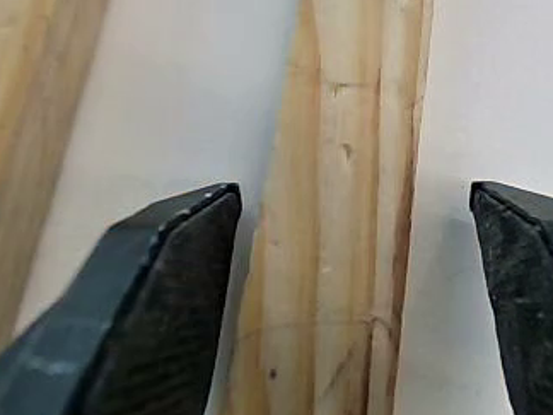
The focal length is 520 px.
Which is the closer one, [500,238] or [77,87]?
[500,238]

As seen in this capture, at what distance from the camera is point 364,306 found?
9.0cm

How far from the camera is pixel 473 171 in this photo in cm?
10.6

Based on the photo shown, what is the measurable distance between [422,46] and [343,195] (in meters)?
0.035

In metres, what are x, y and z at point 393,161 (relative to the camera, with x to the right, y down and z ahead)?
(0.022, -0.009, 0.095)

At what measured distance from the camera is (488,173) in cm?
10.6

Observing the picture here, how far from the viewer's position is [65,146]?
114mm

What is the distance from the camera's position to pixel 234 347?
92 mm

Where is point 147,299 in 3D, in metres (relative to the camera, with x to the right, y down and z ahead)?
(-0.015, 0.011, 0.066)

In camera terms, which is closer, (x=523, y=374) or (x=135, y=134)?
(x=523, y=374)

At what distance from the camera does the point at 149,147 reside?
0.113m

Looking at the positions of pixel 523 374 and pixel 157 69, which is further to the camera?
pixel 157 69

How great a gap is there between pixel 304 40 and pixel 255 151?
0.026 metres

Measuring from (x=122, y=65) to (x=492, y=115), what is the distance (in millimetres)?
82

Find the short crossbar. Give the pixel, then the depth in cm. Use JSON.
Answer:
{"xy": [345, 111], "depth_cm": 9.8}

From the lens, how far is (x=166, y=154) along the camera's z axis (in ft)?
0.370

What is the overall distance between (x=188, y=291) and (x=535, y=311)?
0.048m

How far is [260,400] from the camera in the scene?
0.089m
